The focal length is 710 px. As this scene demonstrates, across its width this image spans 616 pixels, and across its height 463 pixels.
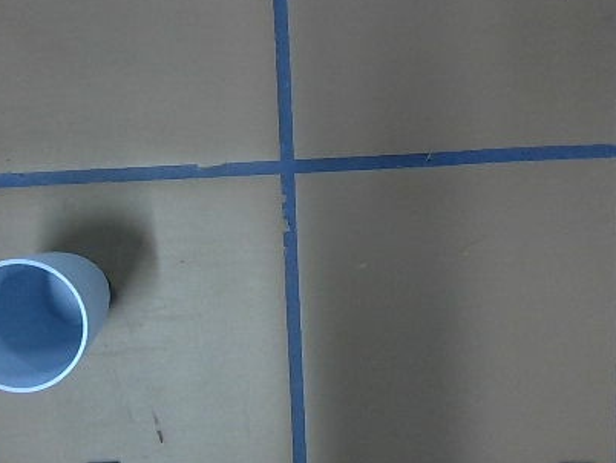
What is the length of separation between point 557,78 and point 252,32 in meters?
0.218

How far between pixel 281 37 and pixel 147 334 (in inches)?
9.29

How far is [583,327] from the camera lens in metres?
0.529

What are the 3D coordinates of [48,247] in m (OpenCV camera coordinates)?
(-0.189, 0.012, 0.510)

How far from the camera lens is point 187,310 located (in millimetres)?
518

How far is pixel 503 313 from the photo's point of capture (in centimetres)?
52.6

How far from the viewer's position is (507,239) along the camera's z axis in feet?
1.706

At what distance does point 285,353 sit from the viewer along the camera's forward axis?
52.4 cm

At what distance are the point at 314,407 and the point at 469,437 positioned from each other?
0.118 m

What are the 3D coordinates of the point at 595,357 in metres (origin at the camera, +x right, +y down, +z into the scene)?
(0.212, 0.093, 0.532)

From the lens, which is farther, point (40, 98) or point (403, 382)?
point (403, 382)

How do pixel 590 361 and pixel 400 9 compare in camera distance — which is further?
pixel 590 361

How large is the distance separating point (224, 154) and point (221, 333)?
132 mm

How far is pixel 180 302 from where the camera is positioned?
1.698 feet

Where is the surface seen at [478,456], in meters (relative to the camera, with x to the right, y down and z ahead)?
(0.128, 0.168, 0.538)

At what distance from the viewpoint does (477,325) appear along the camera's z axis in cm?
52.7

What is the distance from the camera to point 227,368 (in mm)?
524

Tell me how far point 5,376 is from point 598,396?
0.417 meters

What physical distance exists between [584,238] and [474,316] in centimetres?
9.7

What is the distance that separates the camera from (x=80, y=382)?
523 mm
